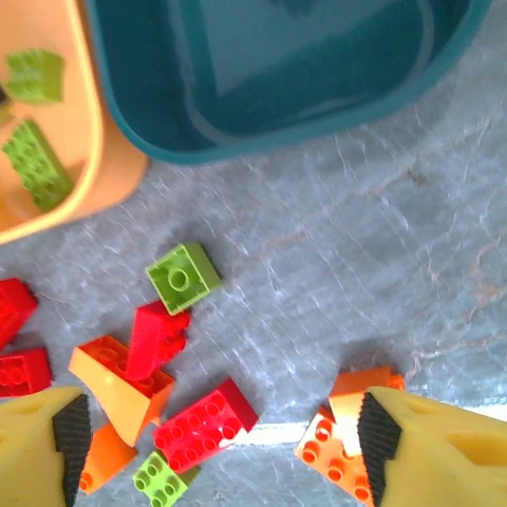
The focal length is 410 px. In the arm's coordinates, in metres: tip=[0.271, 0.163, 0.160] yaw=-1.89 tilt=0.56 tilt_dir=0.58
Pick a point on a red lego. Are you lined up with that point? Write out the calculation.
Red lego: pixel (205, 423)
Where the gripper would land: (343, 286)
Offset right in the image ≈ -0.075 m
Offset up in the image ≈ -0.087 m
Image right, in the arm's axes = (cos(yaw), sin(yaw)) = (cos(-1.89), sin(-1.89)) = (-0.314, -0.949)
Image up, in the arm's axes = (-sin(yaw), cos(yaw)) = (0.949, -0.314)
Move = offset right × image right + offset up × image up = -0.075 × (-0.314, -0.949) + (-0.087) × (0.949, -0.314) = (-0.059, 0.098) m
Goal = tip + move = (0.271, 0.163) + (-0.059, 0.098) = (0.212, 0.261) m
Length of the move = √((-0.059)² + 0.098²) = 0.114 m
Lined up (within 0.02 m)? 0.114 ≥ 0.02, so no
